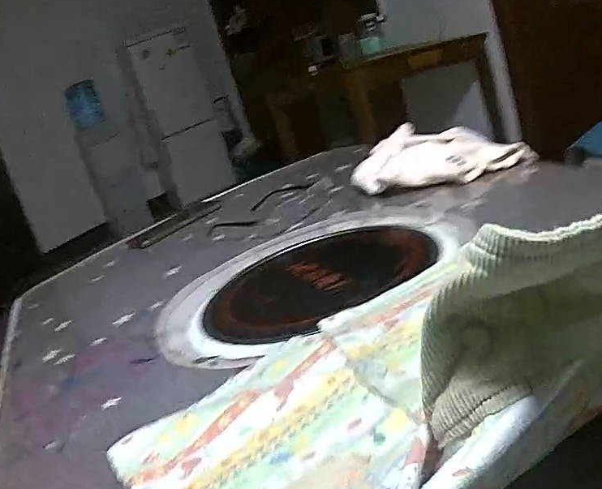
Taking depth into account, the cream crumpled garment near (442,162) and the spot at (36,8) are 4.80 meters apart.
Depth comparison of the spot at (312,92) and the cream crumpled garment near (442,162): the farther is the spot at (312,92).
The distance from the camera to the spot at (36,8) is 4.41 meters.
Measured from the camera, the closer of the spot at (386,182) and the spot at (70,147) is the spot at (386,182).
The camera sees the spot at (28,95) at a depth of 4.53 meters.
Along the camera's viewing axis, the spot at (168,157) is 4.69 meters out.
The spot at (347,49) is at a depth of 2.97 meters.
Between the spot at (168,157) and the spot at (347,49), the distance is 2.15 meters.
